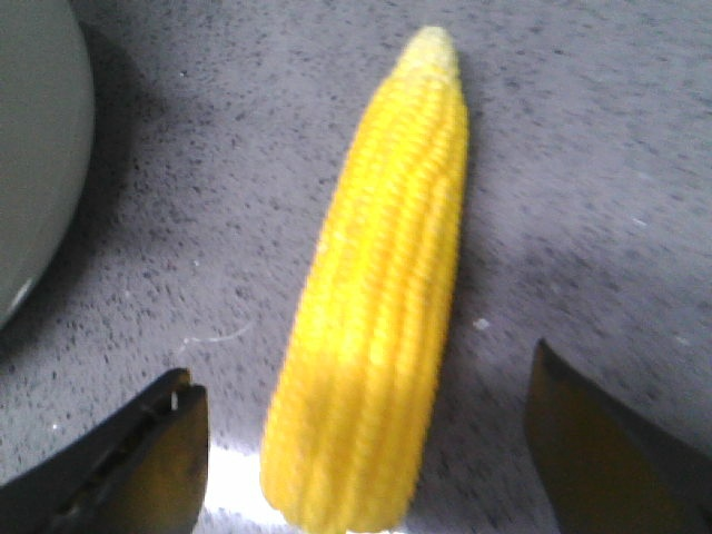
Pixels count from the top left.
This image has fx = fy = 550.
To line the gripper up with the corn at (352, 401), it needs to move 3 millimetres left.
The corn appears at a camera distance of 169 millimetres.
